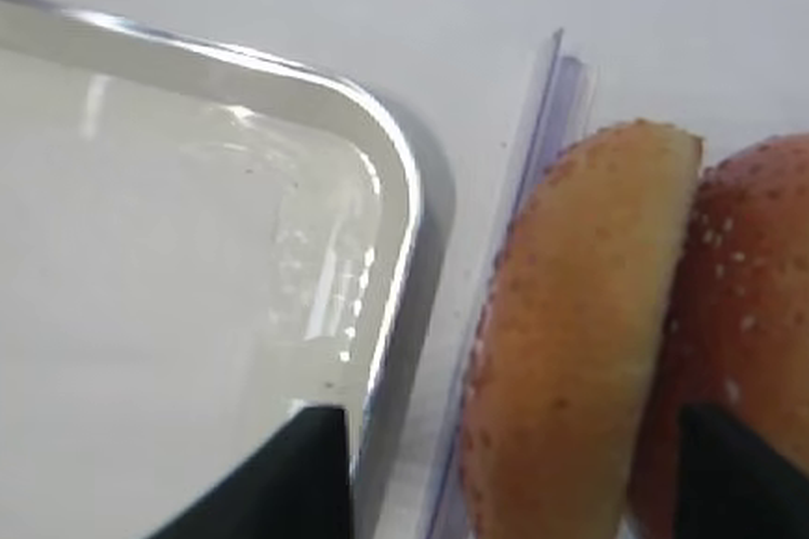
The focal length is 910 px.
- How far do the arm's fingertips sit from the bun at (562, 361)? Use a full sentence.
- From the end effector fingertips to the bun at (562, 361) it is 16 millimeters.
